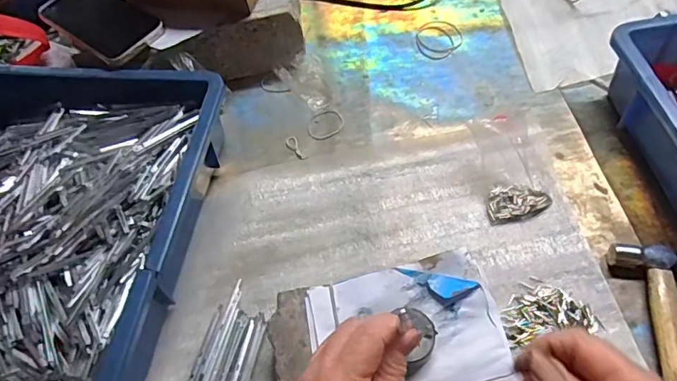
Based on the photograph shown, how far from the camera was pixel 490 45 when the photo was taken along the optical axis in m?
0.56

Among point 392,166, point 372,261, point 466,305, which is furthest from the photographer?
point 392,166

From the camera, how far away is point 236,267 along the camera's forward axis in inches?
16.93

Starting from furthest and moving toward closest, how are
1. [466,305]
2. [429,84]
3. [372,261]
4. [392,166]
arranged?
[429,84], [392,166], [372,261], [466,305]

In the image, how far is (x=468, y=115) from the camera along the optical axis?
1.675ft

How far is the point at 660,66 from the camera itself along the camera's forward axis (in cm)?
47.7

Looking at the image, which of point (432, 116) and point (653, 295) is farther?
point (432, 116)

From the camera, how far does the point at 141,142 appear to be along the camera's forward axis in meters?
0.47

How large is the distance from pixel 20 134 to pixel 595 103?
588mm

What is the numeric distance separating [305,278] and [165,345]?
0.418 ft

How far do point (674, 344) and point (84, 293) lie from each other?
0.46 meters

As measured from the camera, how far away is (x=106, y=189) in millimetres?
443

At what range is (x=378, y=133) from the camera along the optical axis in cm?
50.5

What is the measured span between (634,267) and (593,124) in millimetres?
156

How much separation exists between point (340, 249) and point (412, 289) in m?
0.09

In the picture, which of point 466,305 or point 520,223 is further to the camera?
point 520,223

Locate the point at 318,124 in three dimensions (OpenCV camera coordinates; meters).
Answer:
(-0.021, -0.071, 0.519)

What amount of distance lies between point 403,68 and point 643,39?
0.761 ft

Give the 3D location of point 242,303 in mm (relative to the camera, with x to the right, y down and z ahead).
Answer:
(-82, 97, 416)

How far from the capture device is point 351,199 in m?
0.46

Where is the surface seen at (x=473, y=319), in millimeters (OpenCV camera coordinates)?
(99, 94, 357)

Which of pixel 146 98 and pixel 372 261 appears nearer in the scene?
pixel 372 261

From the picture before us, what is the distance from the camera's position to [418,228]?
443 mm
